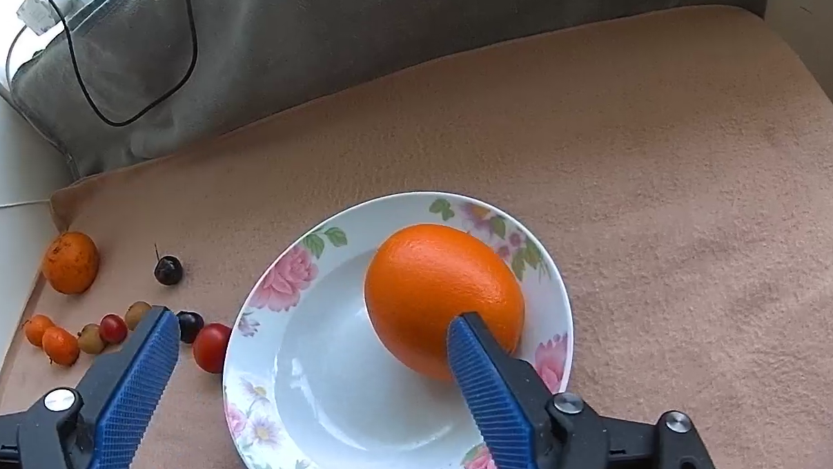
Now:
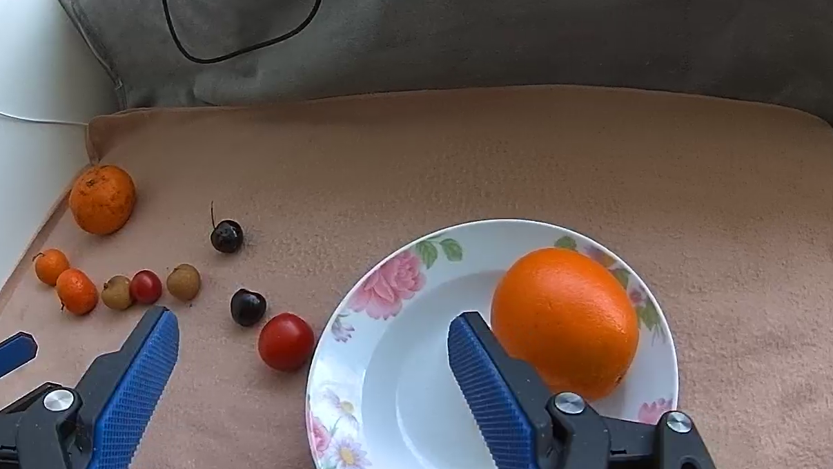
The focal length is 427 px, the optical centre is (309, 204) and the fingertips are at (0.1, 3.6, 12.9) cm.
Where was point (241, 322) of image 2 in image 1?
[185, 340]
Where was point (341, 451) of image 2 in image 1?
[256, 430]
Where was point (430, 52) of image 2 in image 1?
[304, 65]
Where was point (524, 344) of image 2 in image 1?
[390, 318]
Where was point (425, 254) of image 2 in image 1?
[313, 246]
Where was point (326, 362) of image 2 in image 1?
[237, 356]
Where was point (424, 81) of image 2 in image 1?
[310, 91]
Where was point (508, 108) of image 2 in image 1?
[391, 95]
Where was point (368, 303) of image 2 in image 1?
[269, 299]
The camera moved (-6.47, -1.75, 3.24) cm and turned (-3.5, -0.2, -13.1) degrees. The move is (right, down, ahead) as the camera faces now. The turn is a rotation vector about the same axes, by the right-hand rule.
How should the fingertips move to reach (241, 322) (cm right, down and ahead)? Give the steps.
Same point in image 1: (185, 340)
Lens distortion: too large to triangulate
Depth by eye ≈ 26.7 cm
Right of the camera ≈ -4.4 cm
Down from the camera ≈ 7.7 cm
From the fingertips = (right, down, depth) - fingertips = (-4.4, 7.7, 26.7) - (0.1, 3.6, 12.9) = (-4.5, 4.1, 13.8) cm
Would closing now pinch that exact spot? no
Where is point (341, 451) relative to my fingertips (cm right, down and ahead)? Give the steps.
Same point in image 1: (256, 430)
Lens distortion: too large to triangulate
Depth by eye ≈ 17.0 cm
Right of the camera ≈ 1.4 cm
Down from the camera ≈ 11.2 cm
From the fingertips = (right, down, depth) - fingertips = (1.4, 11.2, 17.0) - (0.1, 3.6, 12.9) = (1.3, 7.6, 4.1) cm
Would closing now pinch that exact spot? no
